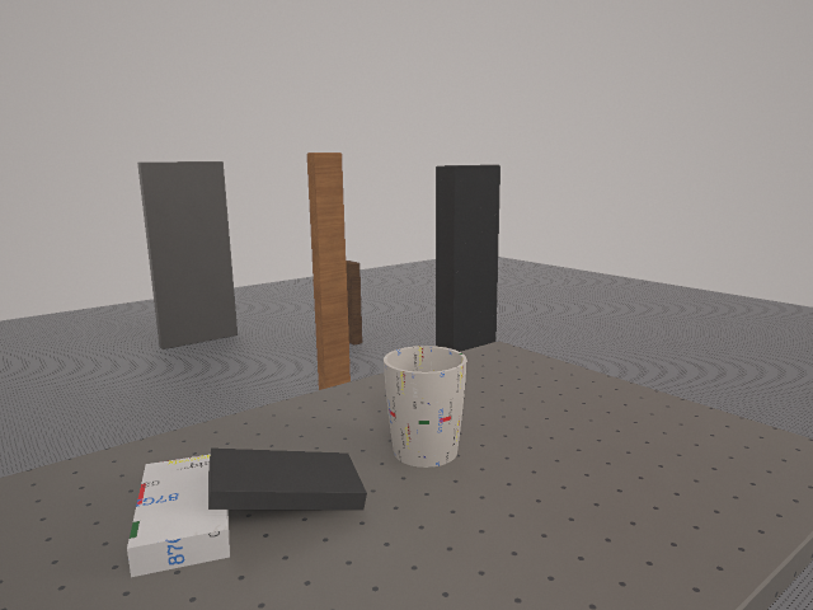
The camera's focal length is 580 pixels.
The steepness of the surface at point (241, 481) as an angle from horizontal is 12°.
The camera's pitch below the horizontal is 14°.
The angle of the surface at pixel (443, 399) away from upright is 4°.
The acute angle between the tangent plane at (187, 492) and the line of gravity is 90°.
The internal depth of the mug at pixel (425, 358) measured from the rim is 9.3 cm.
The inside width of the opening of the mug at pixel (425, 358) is 7.7 cm.
